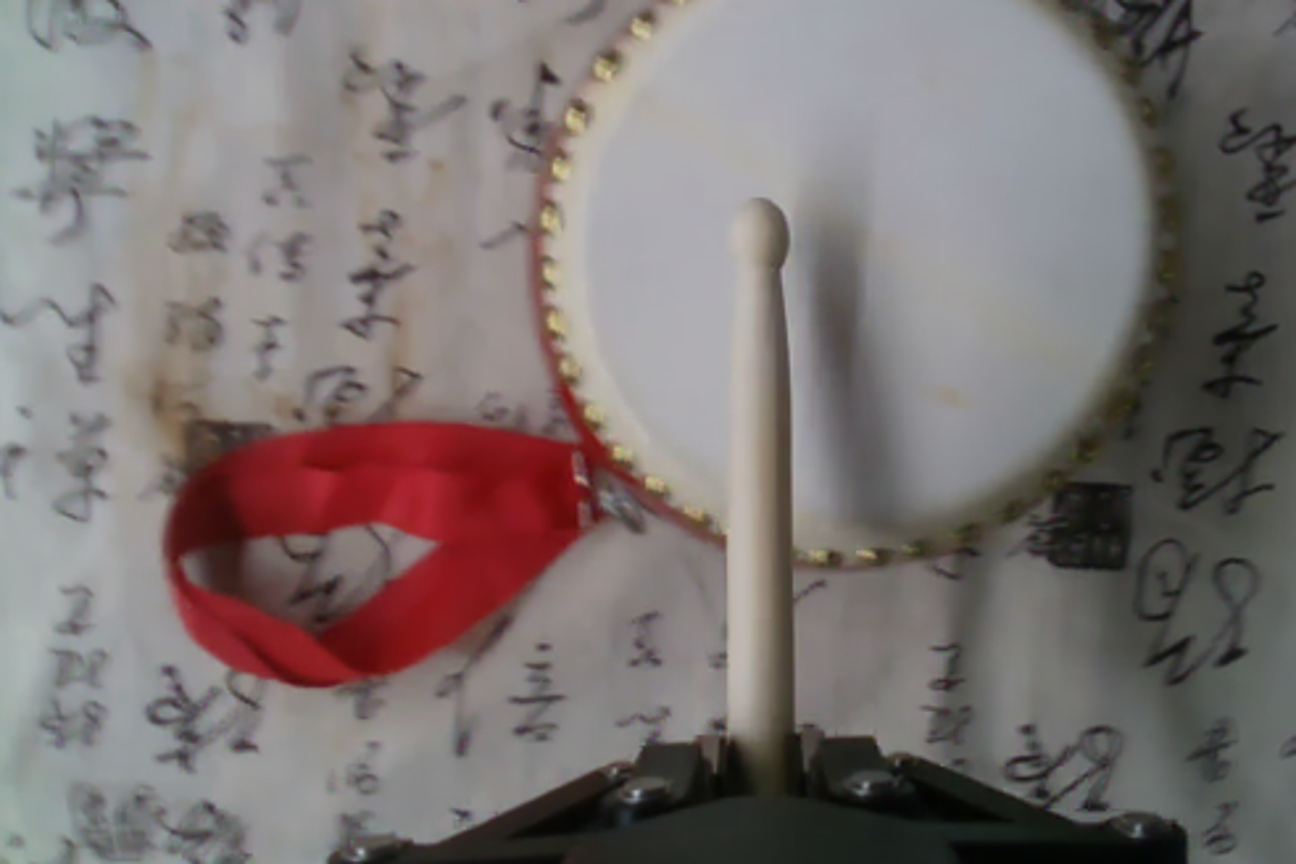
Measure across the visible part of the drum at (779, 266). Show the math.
Real size ≈ 16.3 cm
Edges: (536, 266), (1173, 266)
Size in the image = 1173 - 536 = 637 px
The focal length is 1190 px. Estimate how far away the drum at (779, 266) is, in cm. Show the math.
Depth = focal length · real size / size in the image = 1190 · 16.3 / 637 = 30.5 cm
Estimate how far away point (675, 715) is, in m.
0.42
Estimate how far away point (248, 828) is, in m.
0.42
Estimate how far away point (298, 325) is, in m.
0.41
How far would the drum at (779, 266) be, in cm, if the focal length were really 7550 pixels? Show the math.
Depth = focal length · real size / size in the image = 7550 · 16.3 / 637 = 193.2 cm
